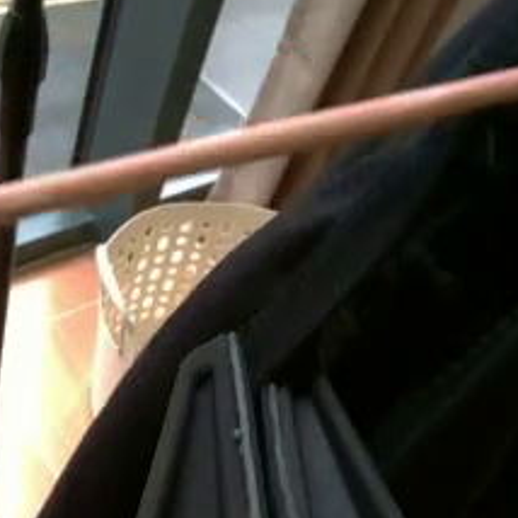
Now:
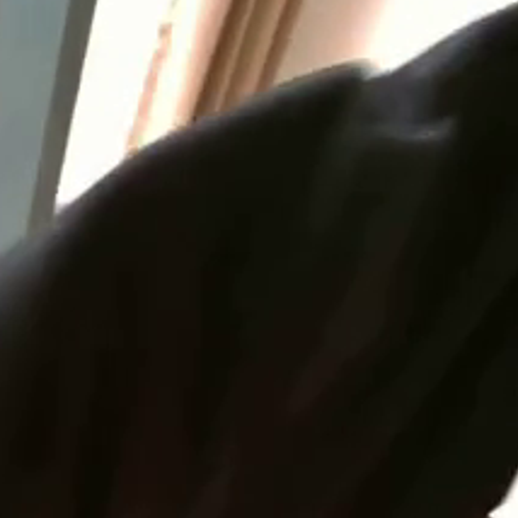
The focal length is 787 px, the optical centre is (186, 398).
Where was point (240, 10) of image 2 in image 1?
out of view
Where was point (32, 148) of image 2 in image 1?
[176, 16]
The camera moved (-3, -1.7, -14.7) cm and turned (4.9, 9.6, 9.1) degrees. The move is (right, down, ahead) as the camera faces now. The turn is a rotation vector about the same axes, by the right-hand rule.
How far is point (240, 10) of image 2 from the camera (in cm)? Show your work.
In image 1: out of view, so can't triangulate
Depth by eye ≈ 124.7 cm
